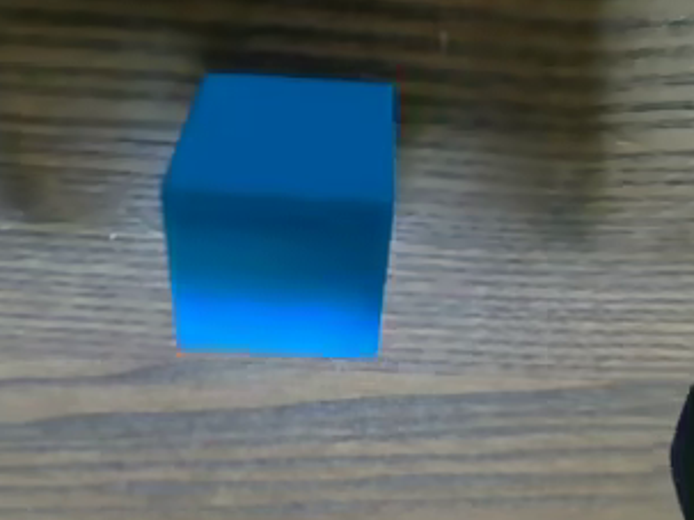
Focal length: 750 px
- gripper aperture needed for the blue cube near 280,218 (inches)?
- 1.0 in.
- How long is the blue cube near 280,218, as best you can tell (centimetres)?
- 3.6 cm.
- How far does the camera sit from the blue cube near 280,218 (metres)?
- 0.082 m.
